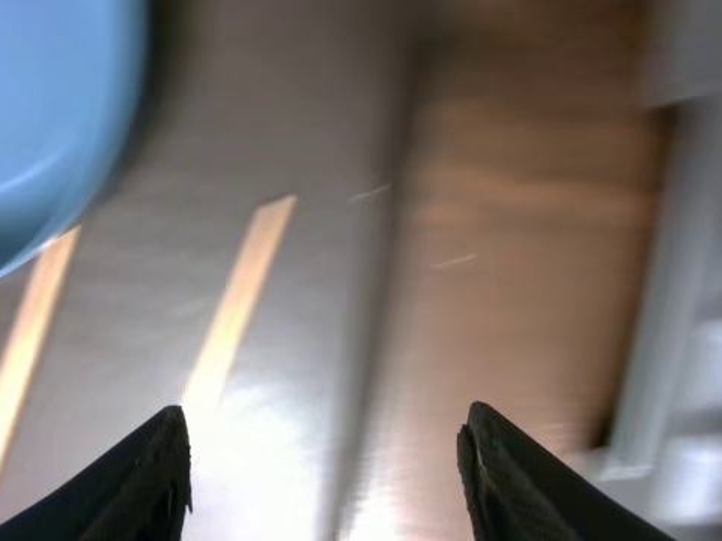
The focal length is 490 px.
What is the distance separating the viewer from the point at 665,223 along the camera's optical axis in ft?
0.72

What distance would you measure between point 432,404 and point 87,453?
169 mm

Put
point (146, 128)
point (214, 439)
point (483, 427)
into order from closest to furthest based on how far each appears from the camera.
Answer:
point (483, 427) < point (146, 128) < point (214, 439)

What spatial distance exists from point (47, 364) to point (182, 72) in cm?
15.2

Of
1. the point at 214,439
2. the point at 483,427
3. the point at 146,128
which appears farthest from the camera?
the point at 214,439

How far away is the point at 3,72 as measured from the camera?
7.99 inches

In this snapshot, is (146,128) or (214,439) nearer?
(146,128)

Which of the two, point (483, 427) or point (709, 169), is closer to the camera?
point (483, 427)

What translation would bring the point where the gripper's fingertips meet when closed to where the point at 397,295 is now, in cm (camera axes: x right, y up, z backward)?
(2.5, 2.3, -12.7)

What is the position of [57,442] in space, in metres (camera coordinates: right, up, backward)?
(-0.149, -0.085, -0.227)

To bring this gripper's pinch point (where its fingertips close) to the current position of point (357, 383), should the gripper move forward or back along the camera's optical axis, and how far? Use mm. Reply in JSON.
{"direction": "forward", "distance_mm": 131}

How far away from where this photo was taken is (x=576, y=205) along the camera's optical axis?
8.56 inches

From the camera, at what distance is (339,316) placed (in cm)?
22.1

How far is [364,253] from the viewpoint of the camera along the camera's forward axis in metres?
0.22

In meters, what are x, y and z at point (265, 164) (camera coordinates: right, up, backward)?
(-0.042, 0.047, -0.211)

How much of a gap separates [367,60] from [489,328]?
0.13 m

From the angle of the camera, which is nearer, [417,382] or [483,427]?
[483,427]

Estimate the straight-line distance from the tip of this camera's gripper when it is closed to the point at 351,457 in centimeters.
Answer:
14.6

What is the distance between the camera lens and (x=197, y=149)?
21.0 centimetres

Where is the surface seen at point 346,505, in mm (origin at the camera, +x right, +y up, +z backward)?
(-7, -113, -233)

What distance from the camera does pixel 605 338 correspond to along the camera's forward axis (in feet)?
0.74

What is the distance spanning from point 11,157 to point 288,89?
130mm

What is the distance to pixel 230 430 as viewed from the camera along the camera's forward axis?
8.97 inches

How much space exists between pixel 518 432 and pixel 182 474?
60mm

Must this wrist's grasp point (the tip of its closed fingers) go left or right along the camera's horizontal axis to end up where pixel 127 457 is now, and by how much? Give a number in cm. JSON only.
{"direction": "left", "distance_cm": 2.5}

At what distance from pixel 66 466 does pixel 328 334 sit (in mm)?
148

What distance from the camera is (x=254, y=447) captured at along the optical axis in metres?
0.23
